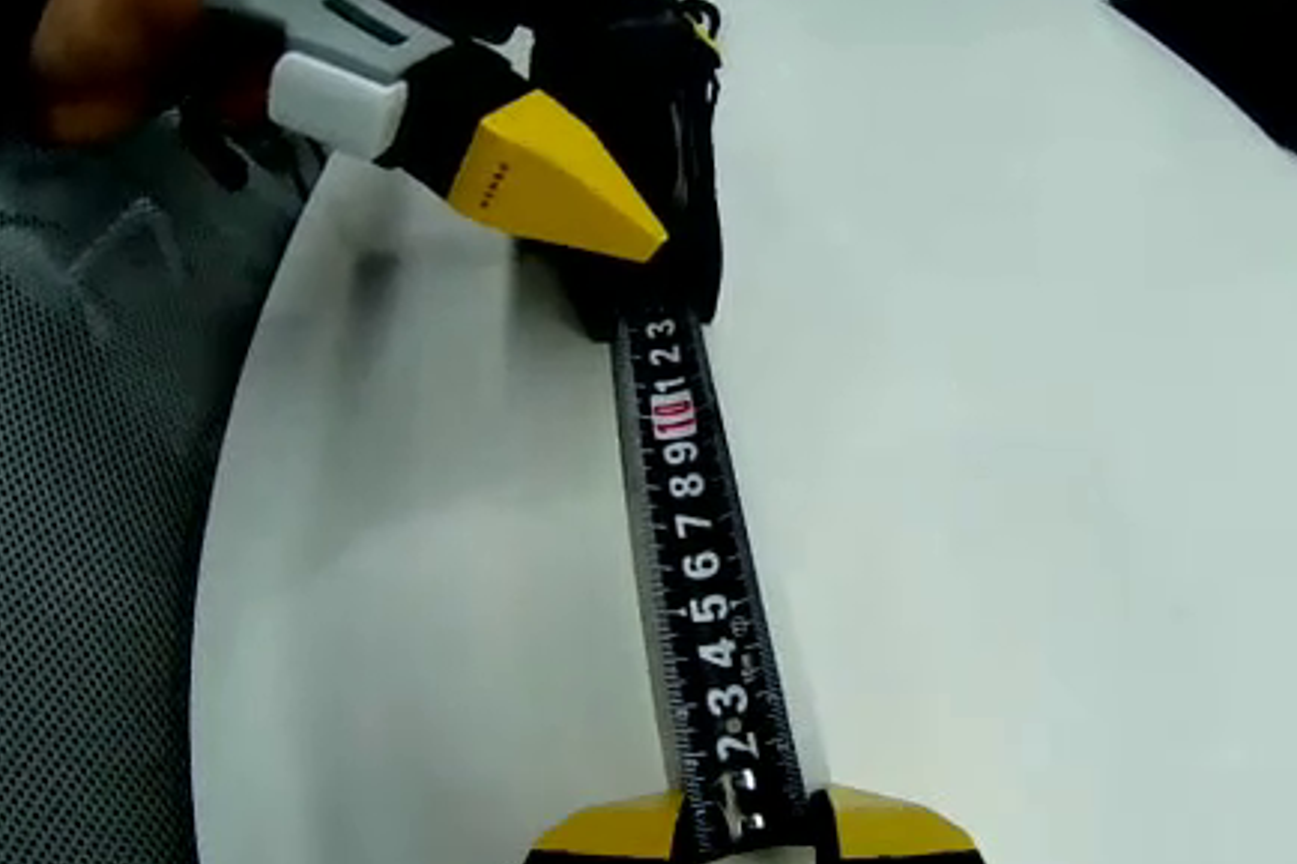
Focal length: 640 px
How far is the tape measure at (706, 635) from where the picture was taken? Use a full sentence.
The tape measure at (706, 635) has a depth from the camera of 0.13 meters.
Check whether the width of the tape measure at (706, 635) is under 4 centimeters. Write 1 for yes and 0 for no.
1
